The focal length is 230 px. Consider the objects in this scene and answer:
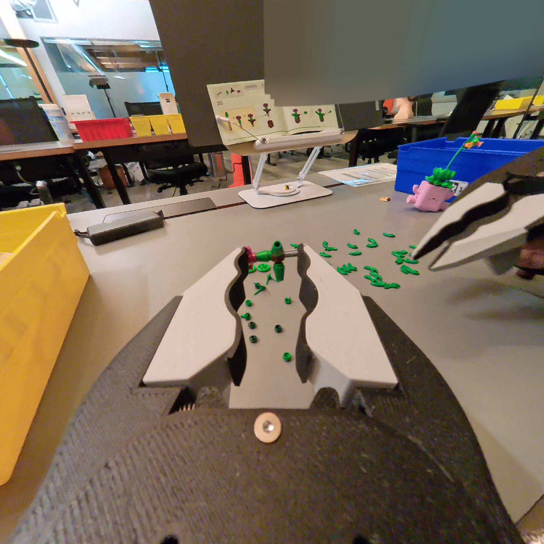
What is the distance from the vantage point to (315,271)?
0.11m

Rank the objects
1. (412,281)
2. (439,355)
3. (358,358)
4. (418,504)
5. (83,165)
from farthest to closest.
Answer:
(83,165) → (412,281) → (439,355) → (358,358) → (418,504)

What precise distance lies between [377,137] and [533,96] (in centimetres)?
217.7

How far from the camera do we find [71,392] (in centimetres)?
19.3

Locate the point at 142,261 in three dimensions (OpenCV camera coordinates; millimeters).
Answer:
(-210, -18, 369)

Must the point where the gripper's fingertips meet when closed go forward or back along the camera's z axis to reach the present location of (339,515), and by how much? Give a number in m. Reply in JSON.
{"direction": "back", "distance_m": 0.114}

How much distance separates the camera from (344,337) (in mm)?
76

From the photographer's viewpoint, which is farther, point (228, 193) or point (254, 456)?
point (228, 193)

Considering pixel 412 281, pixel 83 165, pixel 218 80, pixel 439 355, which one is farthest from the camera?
pixel 83 165

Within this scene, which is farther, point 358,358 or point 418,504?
point 358,358

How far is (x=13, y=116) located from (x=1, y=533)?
8.514 feet

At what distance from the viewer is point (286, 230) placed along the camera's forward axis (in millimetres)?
433

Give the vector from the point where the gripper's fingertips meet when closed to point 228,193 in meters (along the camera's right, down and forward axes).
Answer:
(-0.124, -0.211, 0.503)

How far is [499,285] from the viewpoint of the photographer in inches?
10.81

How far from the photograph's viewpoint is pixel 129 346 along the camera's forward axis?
0.238 feet

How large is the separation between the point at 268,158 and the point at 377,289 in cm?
475.6

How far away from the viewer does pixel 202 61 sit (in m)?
0.40

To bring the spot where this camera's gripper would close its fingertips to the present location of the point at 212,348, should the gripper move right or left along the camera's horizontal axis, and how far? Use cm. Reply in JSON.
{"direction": "left", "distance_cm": 1.9}

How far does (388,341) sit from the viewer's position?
0.245 ft

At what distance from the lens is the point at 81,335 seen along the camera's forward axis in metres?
0.25

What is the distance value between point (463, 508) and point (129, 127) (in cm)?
190.1

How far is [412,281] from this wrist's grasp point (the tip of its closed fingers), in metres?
0.23

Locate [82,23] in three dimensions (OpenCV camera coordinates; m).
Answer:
(-3.477, -4.569, 4.189)

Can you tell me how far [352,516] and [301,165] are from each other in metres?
4.72

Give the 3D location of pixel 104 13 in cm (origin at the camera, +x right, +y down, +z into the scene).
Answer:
(-310.3, -480.3, 424.0)

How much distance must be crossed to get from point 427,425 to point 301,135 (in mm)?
520

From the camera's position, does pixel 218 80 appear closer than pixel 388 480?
No
